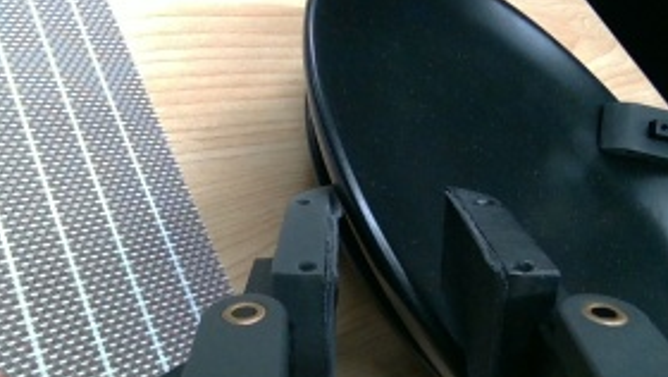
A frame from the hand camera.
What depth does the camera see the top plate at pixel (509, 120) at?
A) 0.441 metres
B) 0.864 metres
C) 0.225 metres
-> C
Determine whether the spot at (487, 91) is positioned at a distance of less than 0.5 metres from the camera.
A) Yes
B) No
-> A
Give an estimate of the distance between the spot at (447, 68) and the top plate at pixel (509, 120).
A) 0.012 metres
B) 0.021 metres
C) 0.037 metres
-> C
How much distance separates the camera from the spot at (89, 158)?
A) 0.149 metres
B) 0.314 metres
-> A
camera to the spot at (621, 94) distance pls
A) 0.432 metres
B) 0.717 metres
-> A
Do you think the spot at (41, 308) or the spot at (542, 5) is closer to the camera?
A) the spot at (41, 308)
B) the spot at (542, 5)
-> A
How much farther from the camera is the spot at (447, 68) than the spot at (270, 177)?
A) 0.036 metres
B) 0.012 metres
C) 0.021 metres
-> A
